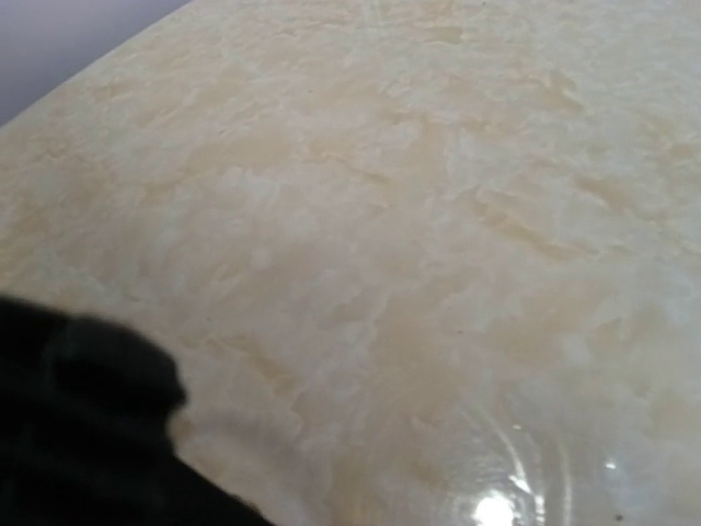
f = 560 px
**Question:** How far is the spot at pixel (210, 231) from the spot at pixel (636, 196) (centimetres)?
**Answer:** 24.7

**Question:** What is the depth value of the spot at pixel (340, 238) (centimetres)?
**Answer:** 31.0

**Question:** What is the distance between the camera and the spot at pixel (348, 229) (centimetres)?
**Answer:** 31.2

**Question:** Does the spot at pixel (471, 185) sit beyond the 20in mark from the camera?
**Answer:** No.

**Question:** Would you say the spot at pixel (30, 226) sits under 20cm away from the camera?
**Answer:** No.

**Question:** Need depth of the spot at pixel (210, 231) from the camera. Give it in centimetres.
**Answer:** 33.9

